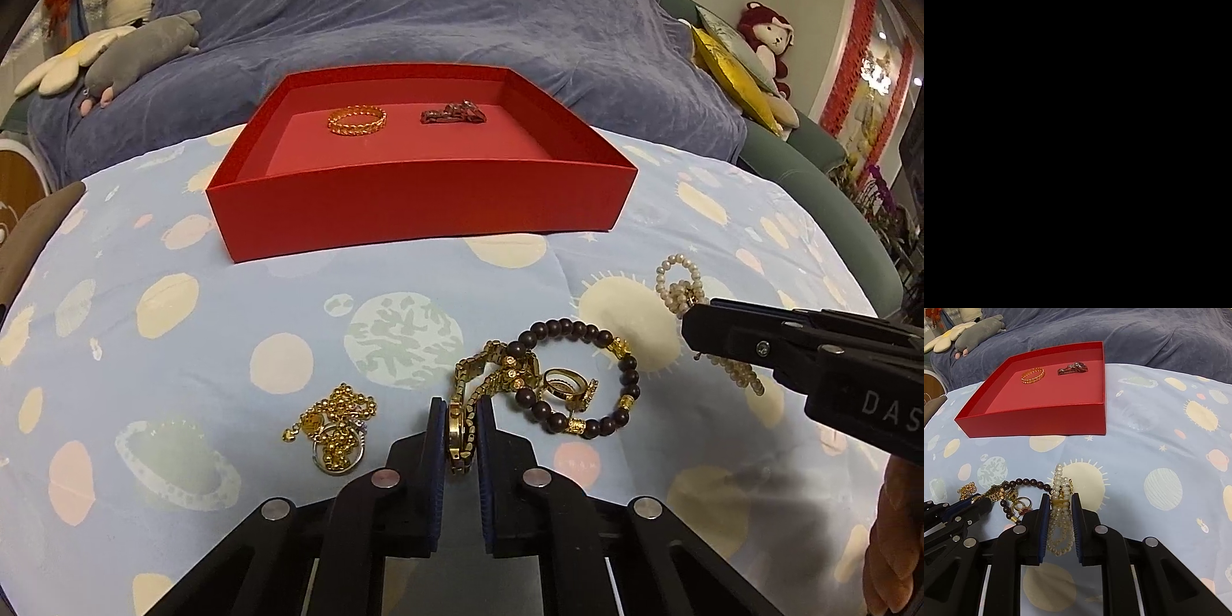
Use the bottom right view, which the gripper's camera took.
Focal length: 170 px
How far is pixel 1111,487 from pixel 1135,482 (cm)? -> 2.7 centimeters.
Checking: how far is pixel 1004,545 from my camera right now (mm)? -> 62 millimeters.
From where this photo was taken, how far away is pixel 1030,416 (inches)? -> 7.6 inches.
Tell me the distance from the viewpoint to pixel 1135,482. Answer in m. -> 0.167 meters.
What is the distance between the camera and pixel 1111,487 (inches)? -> 6.6 inches.
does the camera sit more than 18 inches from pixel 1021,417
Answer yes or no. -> No.
